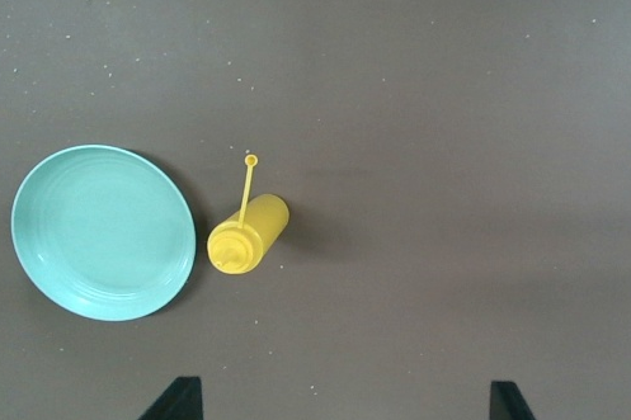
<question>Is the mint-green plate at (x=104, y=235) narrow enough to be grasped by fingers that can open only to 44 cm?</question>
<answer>yes</answer>
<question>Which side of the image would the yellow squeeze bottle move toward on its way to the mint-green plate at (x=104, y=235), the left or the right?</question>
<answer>left</answer>
